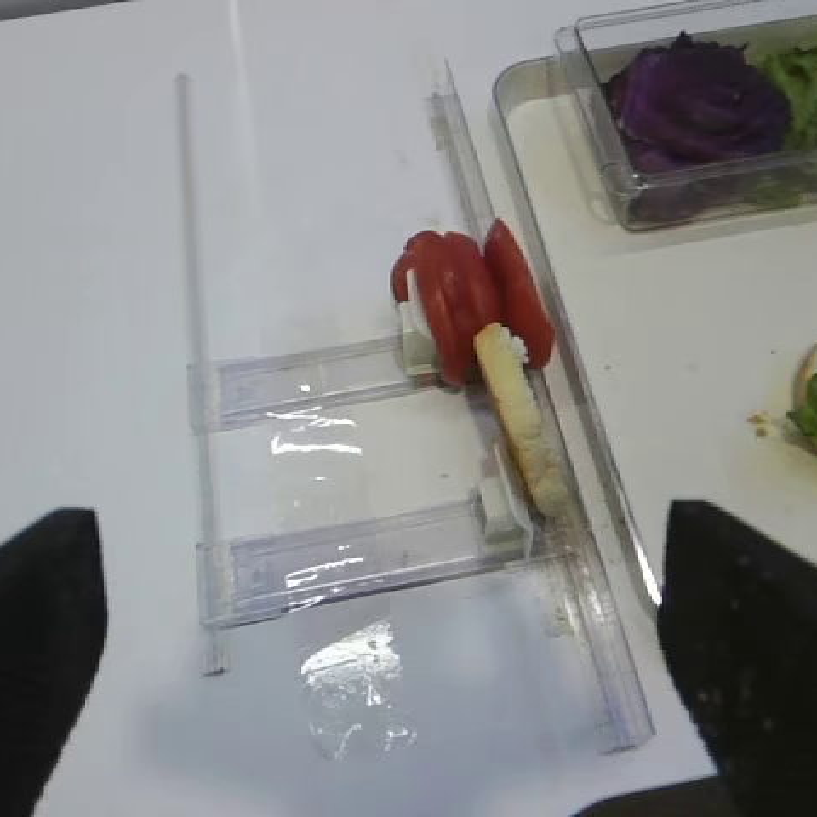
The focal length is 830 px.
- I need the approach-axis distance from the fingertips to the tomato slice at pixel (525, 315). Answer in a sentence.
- The forward offset of the tomato slice at pixel (525, 315) from the gripper's fingertips along the approach axis is 26.9 centimetres.
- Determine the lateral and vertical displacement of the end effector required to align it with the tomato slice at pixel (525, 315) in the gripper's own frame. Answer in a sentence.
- To line the gripper up with the tomato slice at pixel (525, 315) in its own frame, it should move 7.0 centimetres right and 4.9 centimetres down.
